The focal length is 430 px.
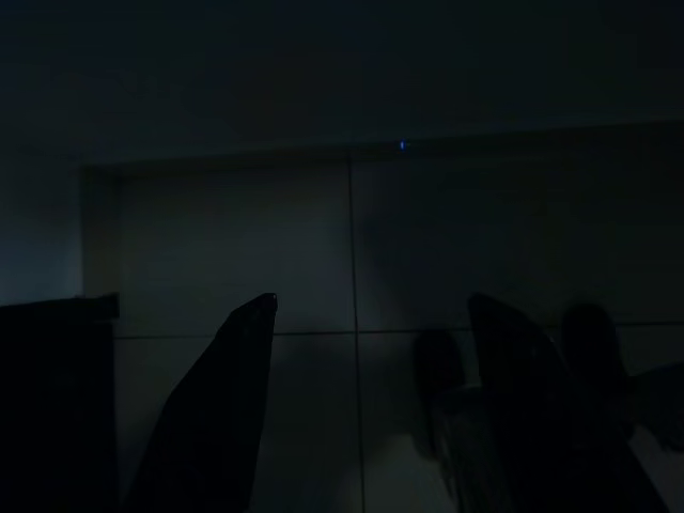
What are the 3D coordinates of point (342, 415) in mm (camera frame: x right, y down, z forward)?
(0, 242, 658)

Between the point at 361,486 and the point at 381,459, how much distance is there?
53 mm

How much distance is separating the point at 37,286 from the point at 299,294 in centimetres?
34.9

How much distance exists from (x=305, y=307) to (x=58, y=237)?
1.168ft

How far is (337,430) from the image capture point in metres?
0.658

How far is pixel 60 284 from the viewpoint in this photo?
580 mm

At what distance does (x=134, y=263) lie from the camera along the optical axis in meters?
0.726

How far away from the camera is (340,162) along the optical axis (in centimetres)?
66.3

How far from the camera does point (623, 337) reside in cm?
61.0

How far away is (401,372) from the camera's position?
2.128ft

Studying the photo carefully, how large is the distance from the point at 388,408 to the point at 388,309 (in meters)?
0.151

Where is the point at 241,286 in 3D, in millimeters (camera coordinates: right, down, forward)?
(-163, 47, 689)

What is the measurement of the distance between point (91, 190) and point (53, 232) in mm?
108

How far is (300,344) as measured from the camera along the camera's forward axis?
0.668m

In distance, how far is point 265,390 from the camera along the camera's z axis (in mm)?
97

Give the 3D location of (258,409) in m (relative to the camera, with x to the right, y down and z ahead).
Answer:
(-0.018, 0.032, 0.090)

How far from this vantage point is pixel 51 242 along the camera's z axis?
567mm

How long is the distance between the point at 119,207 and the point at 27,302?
9.51 inches
